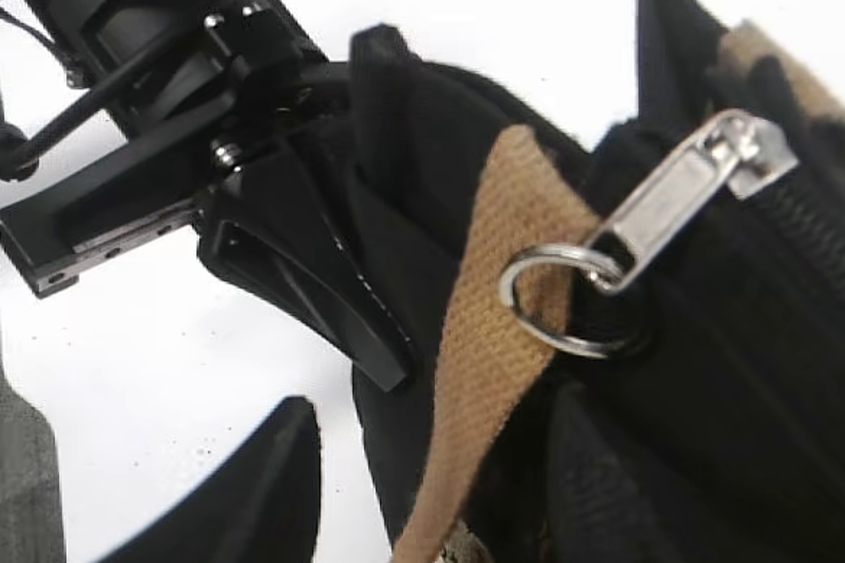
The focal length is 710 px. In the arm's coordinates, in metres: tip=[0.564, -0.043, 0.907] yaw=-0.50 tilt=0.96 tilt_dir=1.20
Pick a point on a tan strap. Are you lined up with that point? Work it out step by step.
Tan strap: pixel (483, 347)
Going straight down, the gripper lands at: (484, 542)
Offset right in the picture ≈ 0.007 m
Offset up in the picture ≈ 0.029 m
Picture right, in the arm's axes = (cos(yaw), sin(yaw)) = (cos(-0.50), sin(-0.50)) = (0.878, -0.479)
Picture up, in the arm's axes = (-sin(yaw), cos(yaw)) = (0.479, 0.878)
Move = offset right · picture right + offset up · picture up = 0.007 · (0.878, -0.479) + 0.029 · (0.479, 0.878) = (0.020, 0.022) m
Target = tip + move = (0.564, -0.043) + (0.020, 0.022) = (0.584, -0.021) m
Distance to move = √(0.020² + 0.022²) = 0.030 m
Lined up (within 0.02 m)? 0.030 ≥ 0.02, so no
